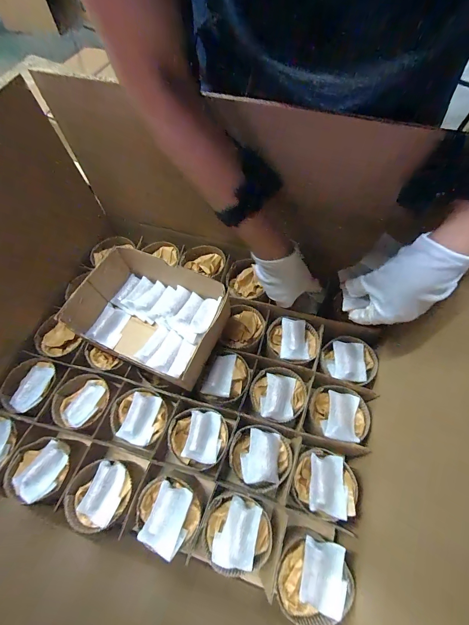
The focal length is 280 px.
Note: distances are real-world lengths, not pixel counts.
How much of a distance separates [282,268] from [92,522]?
0.442 meters

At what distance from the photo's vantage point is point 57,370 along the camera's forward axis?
18.55 inches

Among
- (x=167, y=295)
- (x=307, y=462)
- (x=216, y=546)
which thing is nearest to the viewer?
(x=216, y=546)

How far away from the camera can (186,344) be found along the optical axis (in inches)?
17.53

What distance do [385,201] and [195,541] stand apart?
0.487 meters

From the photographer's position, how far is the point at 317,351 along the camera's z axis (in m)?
0.469

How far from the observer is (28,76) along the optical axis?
1.205 feet

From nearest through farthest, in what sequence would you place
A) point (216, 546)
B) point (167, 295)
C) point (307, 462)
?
1. point (216, 546)
2. point (307, 462)
3. point (167, 295)

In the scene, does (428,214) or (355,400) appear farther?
(355,400)

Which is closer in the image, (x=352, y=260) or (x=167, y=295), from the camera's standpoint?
(x=352, y=260)

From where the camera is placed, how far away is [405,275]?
291mm

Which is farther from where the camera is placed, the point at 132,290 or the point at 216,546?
the point at 132,290

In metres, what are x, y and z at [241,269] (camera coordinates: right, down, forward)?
(0.013, -0.083, 0.544)

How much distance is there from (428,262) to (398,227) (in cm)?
8.2

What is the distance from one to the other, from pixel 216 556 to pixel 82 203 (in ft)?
1.970

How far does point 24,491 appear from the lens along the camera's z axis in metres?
0.391

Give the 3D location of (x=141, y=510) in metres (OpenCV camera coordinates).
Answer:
(-0.126, 0.266, 0.380)

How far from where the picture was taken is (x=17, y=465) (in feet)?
1.363

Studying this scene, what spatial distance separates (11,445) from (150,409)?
8.50 inches

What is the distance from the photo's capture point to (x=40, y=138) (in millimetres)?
425

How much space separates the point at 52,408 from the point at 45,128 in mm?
430

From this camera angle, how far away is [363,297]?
1.183 feet

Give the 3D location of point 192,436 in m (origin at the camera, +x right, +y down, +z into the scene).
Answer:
(-0.061, 0.181, 0.412)
